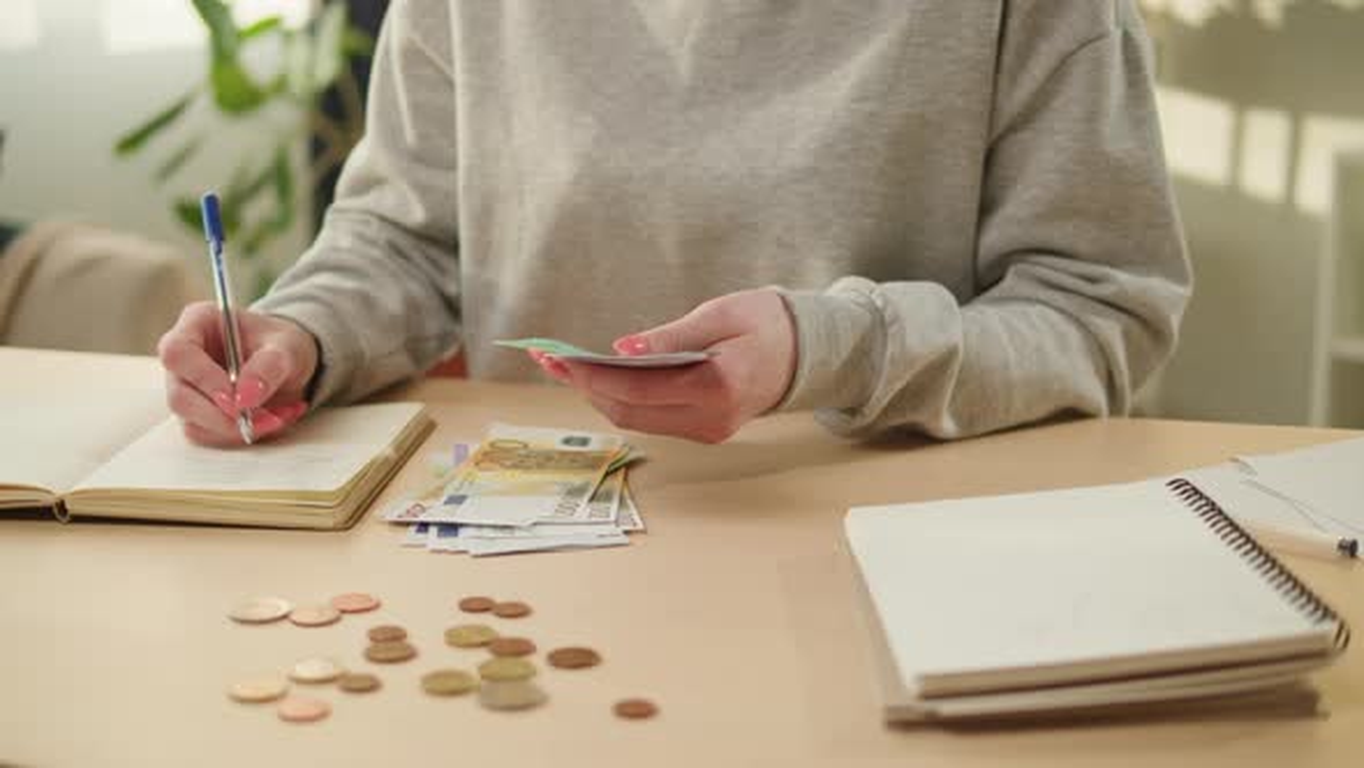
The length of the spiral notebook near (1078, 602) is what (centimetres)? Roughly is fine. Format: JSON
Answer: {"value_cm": 20}
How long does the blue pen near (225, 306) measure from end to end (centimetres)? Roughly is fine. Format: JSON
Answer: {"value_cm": 14}
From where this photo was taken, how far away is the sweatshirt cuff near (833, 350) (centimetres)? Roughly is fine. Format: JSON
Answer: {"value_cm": 113}
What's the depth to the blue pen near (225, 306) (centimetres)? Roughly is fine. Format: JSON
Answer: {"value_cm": 121}
